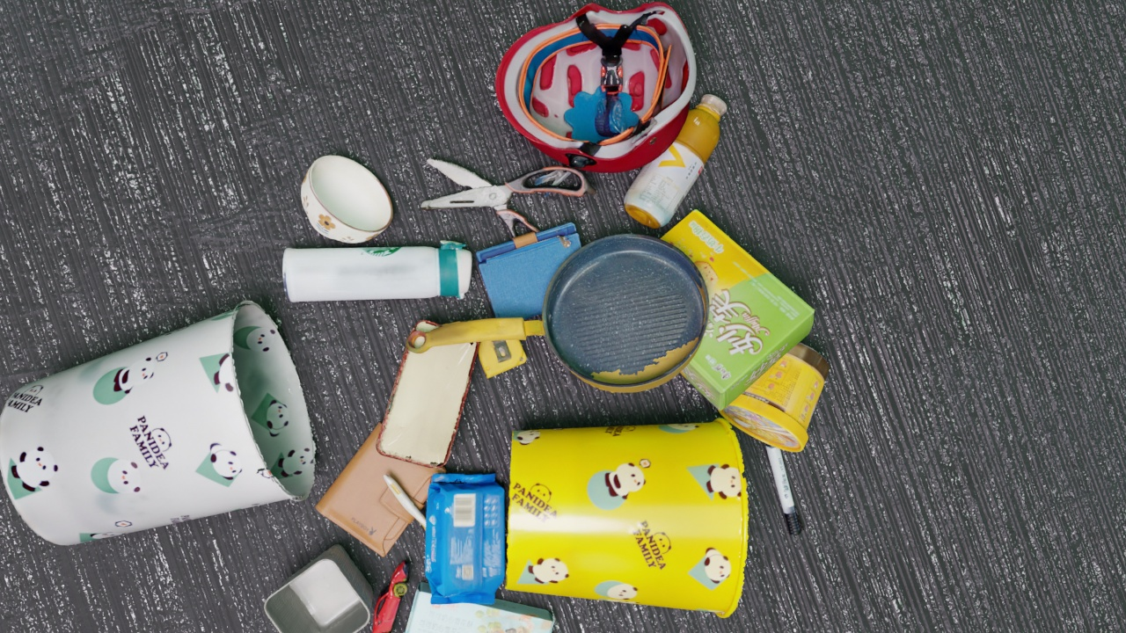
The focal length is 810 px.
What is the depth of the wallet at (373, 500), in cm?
100.1
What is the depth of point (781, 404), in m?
0.985
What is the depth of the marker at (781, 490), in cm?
108.3
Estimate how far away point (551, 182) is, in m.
1.046
